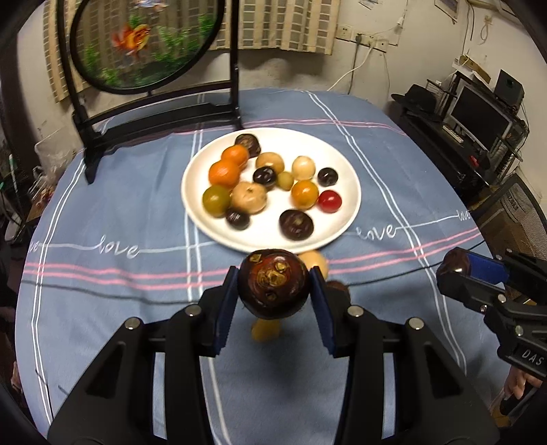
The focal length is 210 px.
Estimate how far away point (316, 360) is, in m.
0.18
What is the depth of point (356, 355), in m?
0.05
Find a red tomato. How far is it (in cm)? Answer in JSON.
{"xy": [329, 201], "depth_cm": 27.3}
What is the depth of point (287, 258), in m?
0.12
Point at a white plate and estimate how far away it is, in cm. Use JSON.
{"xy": [263, 233], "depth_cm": 26.3}
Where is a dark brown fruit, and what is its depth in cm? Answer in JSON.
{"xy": [245, 139], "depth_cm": 34.0}
